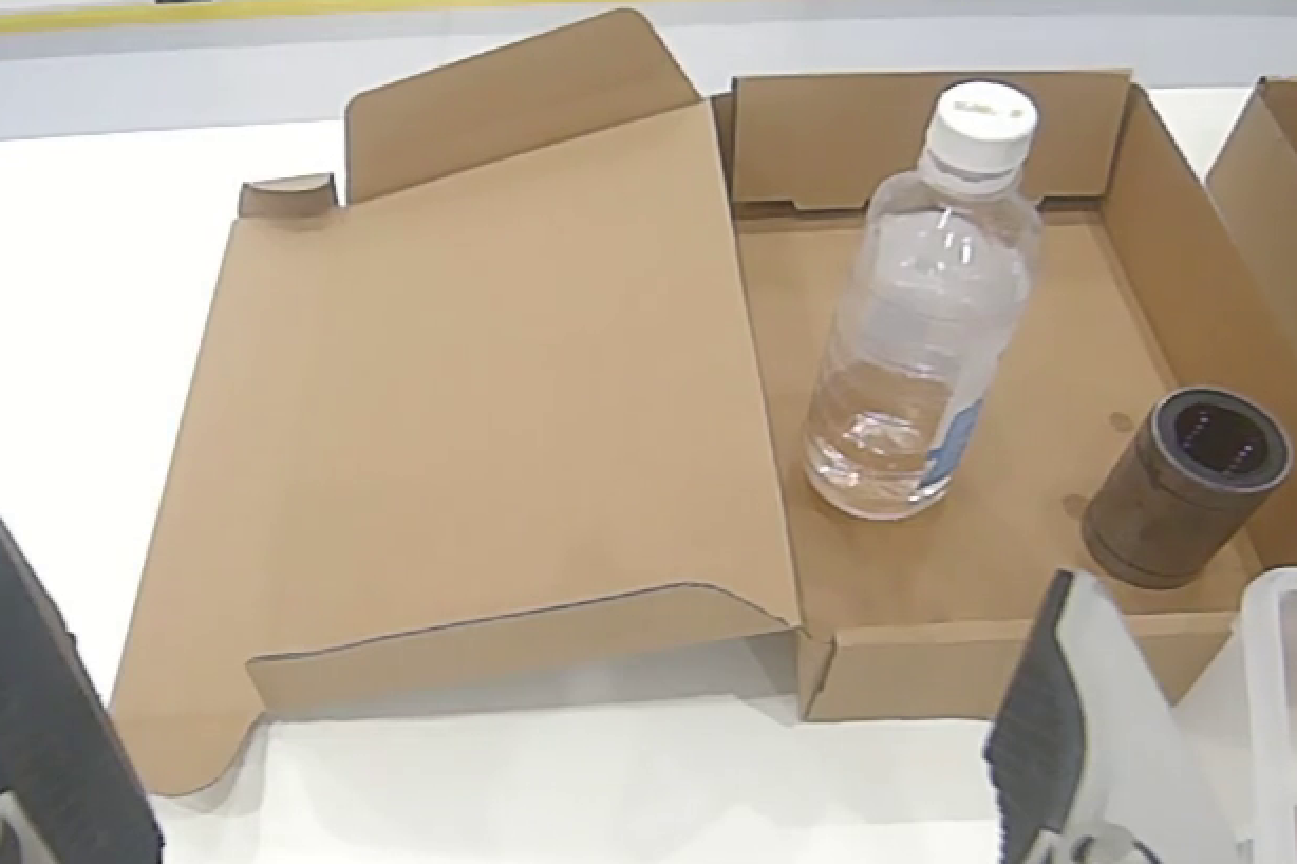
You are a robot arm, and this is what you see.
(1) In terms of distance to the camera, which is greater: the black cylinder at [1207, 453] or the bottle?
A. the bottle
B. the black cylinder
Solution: B. the black cylinder
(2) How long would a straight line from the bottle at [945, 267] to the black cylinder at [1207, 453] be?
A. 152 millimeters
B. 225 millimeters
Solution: A. 152 millimeters
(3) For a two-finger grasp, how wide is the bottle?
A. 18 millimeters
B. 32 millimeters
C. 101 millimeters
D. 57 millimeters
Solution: D. 57 millimeters
